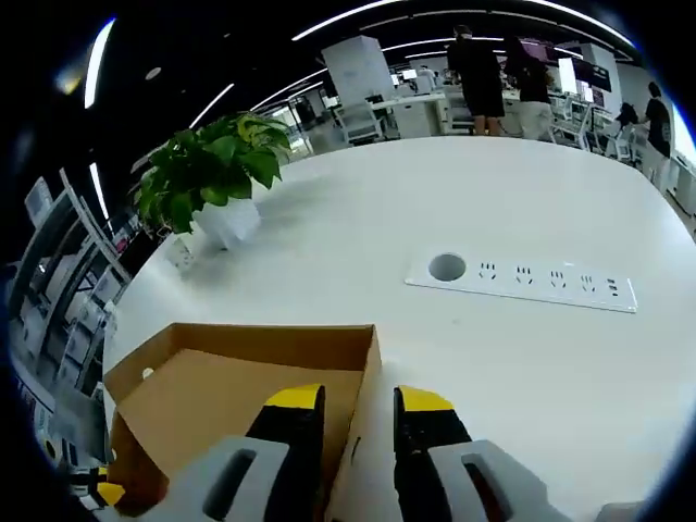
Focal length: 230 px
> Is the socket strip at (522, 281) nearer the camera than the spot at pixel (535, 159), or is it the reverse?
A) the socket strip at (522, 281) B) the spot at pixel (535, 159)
A)
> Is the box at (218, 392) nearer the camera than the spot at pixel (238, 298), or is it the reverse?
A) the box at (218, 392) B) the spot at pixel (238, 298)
A)
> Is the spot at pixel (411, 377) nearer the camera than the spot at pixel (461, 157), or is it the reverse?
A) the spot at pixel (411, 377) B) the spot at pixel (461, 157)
A)
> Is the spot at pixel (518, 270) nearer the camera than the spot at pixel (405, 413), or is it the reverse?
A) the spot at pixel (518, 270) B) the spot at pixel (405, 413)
B)
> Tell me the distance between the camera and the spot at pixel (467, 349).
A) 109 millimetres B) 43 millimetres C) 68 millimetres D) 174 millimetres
D)
